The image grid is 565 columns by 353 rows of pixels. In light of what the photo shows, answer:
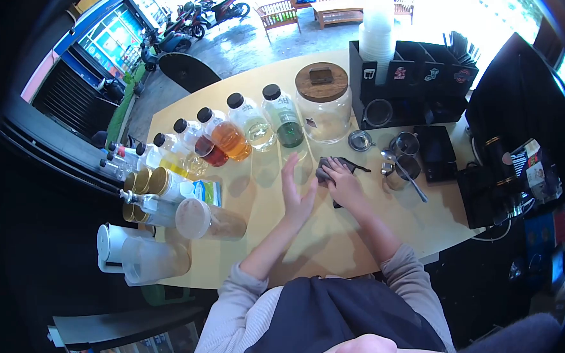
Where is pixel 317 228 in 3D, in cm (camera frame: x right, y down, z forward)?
(9.5, 14.2, 51.6)

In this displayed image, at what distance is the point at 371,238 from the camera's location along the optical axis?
422 millimetres

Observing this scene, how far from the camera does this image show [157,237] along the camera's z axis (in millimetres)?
644

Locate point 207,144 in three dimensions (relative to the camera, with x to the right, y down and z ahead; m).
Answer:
(-0.251, -0.108, 0.614)

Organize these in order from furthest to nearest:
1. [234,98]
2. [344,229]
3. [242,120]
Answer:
[242,120] → [344,229] → [234,98]

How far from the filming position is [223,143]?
22.82 inches

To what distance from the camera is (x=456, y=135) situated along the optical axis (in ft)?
1.51

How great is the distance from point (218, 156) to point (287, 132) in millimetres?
242

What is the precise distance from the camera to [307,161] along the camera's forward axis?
1.920 feet

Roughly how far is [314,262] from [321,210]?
14.4 centimetres

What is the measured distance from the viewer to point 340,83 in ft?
1.30

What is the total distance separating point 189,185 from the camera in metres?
0.57

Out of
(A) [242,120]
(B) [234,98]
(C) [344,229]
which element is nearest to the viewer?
(B) [234,98]

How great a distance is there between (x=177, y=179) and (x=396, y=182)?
64.1cm

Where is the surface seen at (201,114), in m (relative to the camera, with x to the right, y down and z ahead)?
(-0.205, -0.155, 0.444)

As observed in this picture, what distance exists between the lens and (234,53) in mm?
3062

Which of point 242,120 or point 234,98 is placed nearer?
point 234,98

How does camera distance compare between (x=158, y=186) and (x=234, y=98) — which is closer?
(x=234, y=98)

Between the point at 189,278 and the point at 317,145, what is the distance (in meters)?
0.62

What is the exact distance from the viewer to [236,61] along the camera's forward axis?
9.634 feet

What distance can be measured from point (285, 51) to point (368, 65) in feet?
9.45

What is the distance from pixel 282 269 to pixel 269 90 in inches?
18.37
